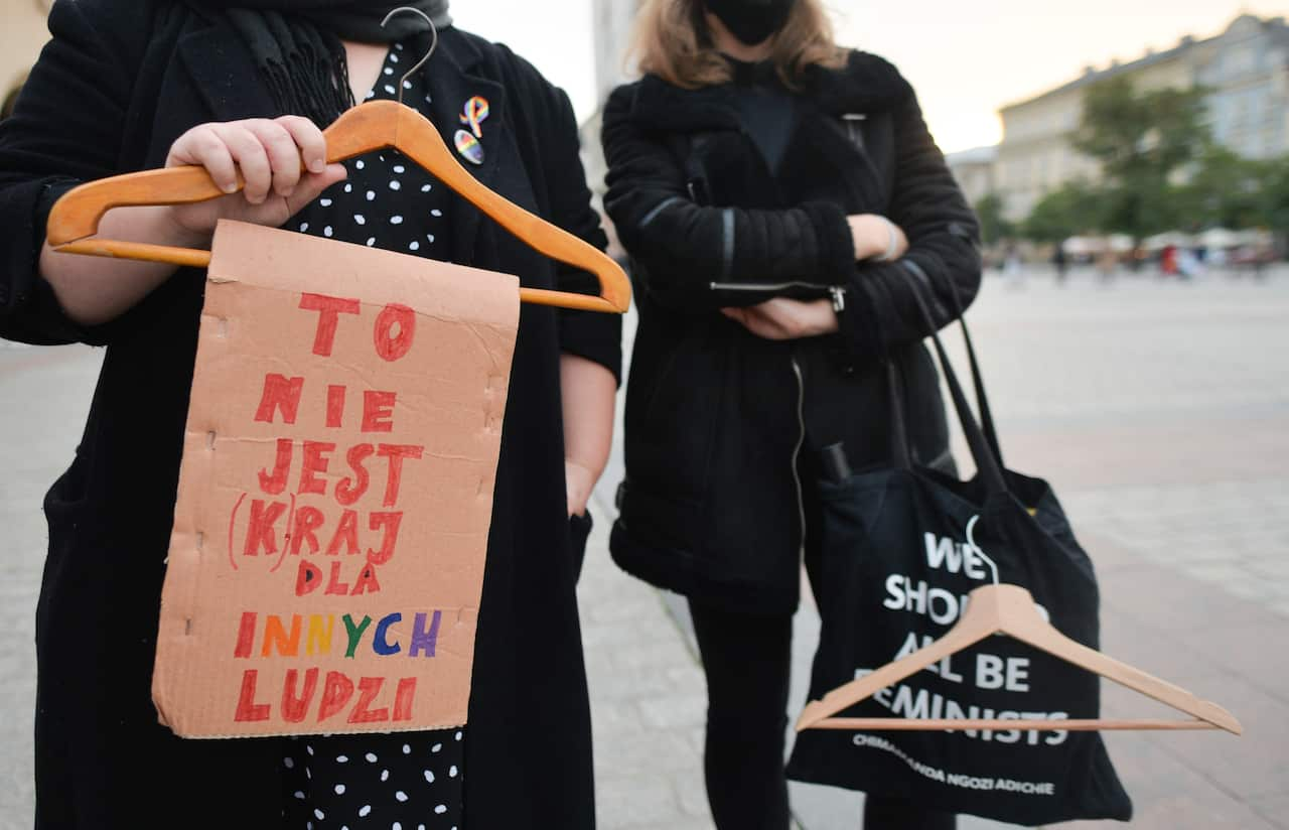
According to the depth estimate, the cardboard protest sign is 1.031 metres from the camera.
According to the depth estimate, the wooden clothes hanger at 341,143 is 1.036 metres from the camera.
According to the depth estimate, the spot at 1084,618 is 1.432 metres from the camera.
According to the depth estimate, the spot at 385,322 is 1.030 metres from the camera.
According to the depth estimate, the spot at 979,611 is 1.400 metres from the camera.
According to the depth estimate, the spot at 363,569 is 1.053 metres from the camera.
